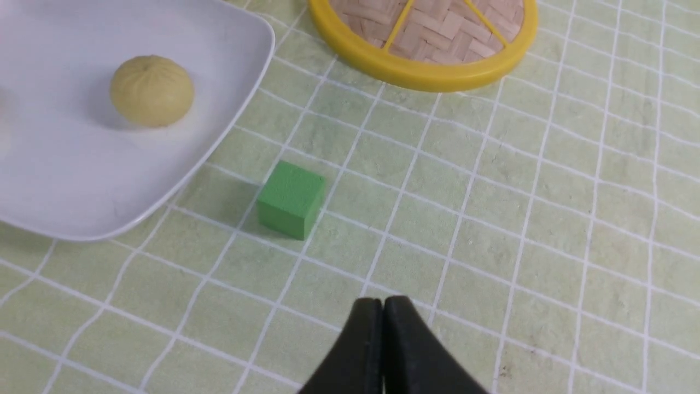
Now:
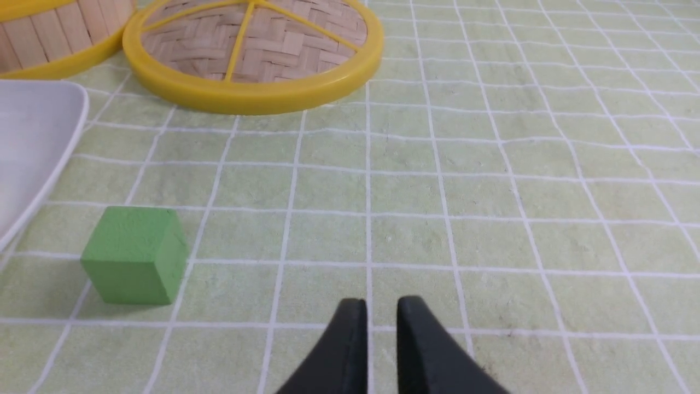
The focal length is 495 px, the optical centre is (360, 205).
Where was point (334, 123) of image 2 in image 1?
[461, 116]
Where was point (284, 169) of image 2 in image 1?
[408, 151]
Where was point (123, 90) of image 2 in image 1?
[298, 25]
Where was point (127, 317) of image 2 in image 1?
[273, 241]
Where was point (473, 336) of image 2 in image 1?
[506, 342]
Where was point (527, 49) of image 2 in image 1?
[667, 84]
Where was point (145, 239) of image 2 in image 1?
[301, 197]
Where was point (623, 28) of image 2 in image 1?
out of view
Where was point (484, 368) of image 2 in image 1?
[504, 368]
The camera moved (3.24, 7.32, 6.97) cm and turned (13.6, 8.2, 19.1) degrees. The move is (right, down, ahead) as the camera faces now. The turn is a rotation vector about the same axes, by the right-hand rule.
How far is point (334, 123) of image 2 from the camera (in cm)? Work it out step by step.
Match in image 1: (461, 116)
Lens distortion: small
Without the rotation = (461, 116) rotated by (-13.6, -8.2, -19.1) degrees = (374, 217)
Shift in y = 217 - 123 = 94 px
Pixels from centre = 217 - 205 = 12 px
Depth = (focal length × move down - pixels from centre × move ahead) / shift = (495 × 7.32 - 12 × 6.97) / 94 = (3623.4 - 83.64) / 94 = 3539.76 / 94 = 37.7 cm
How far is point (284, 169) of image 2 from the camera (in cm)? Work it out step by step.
Match in image 1: (408, 151)
Lens distortion: small
Without the rotation = (408, 151) rotated by (-13.6, -8.2, -19.1) degrees = (337, 266)
Shift in y = 266 - 169 = 97 px
Pixels from centre = 266 - 205 = 61 px
Depth = (focal length × move down - pixels from centre × move ahead) / shift = (495 × 7.32 - 61 × 6.97) / 97 = (3623.4 - 425.17) / 97 = 3198.23 / 97 = 33.0 cm
